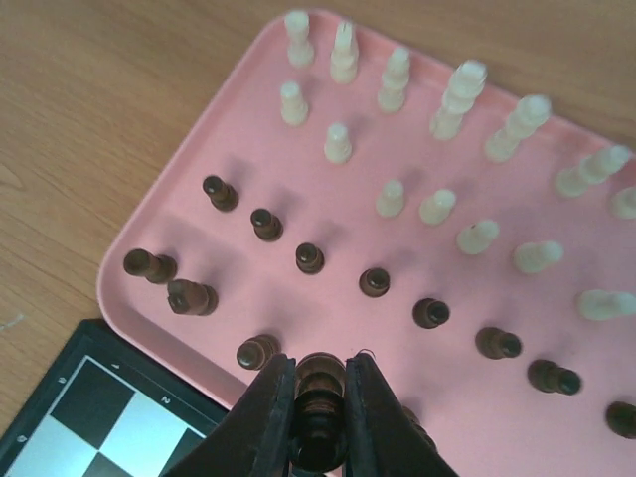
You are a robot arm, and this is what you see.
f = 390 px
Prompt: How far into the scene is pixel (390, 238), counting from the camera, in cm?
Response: 21.5

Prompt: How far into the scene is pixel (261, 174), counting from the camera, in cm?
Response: 22.7

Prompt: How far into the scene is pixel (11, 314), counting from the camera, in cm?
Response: 21.9

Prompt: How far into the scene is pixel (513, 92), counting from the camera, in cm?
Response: 23.3

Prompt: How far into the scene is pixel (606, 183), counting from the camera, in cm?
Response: 21.5

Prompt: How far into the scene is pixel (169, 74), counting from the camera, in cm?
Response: 24.8

